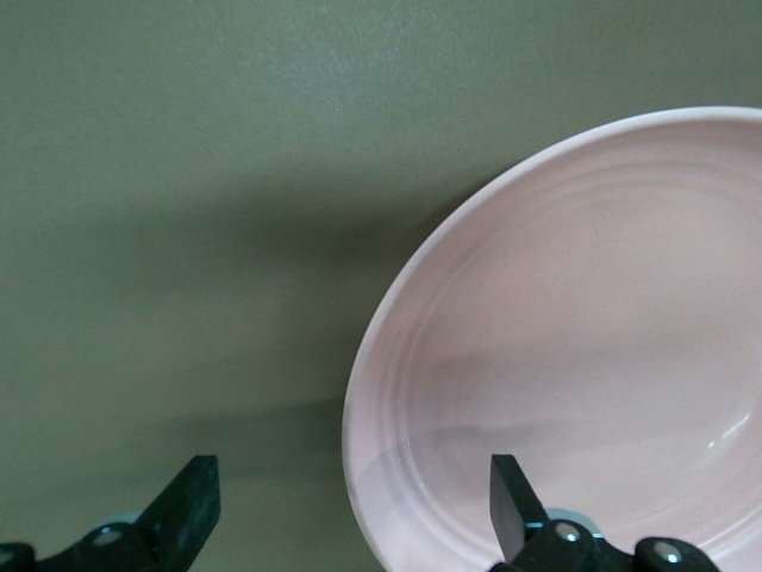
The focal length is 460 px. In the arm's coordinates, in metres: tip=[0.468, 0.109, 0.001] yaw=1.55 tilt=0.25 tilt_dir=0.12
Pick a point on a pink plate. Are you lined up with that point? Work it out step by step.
Pink plate: at (569, 328)
Going straight down, the gripper lands at: (355, 465)
Offset right in the image ≈ 0.074 m
Offset up in the image ≈ 0.049 m
Image right, in the arm's axes = (cos(yaw), sin(yaw)) = (cos(1.55), sin(1.55)) = (0.021, 1.000)
Image up, in the arm's axes = (-sin(yaw), cos(yaw)) = (-1.000, 0.021)
Move = offset right * image right + offset up * image up = 0.074 * (0.021, 1.000) + 0.049 * (-1.000, 0.021) = (-0.047, 0.075) m
Target = tip + move = (0.468, 0.109) + (-0.047, 0.075) = (0.421, 0.184) m
Distance to move = sqrt((-0.047)^2 + 0.075^2) = 0.089 m
Lined up (within 0.02 m)? 0.089 >= 0.02, so no
